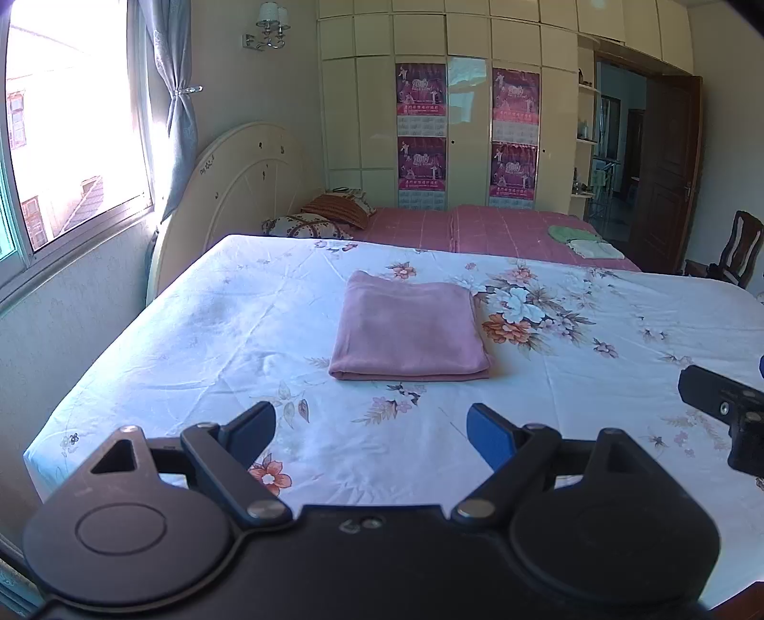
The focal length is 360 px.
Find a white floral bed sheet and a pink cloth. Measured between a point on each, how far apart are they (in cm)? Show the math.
White floral bed sheet: at (229, 334), depth ≈ 63.5 cm
Pink cloth: at (409, 329), depth ≈ 58.6 cm
Offset across the image ≈ 33.2 cm
Depth offset = 63.5 - 58.6 = 4.9 cm
Straight-line distance = √(offset across the image² + depth offset²) = √(33.2² + 4.9²) = 33.6 cm
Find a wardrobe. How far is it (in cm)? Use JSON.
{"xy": [468, 124], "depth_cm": 243.0}
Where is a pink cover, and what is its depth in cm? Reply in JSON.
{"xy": [478, 229], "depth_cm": 183.7}
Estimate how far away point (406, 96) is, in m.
2.38
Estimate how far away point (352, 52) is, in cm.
220.3
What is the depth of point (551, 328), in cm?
63.6
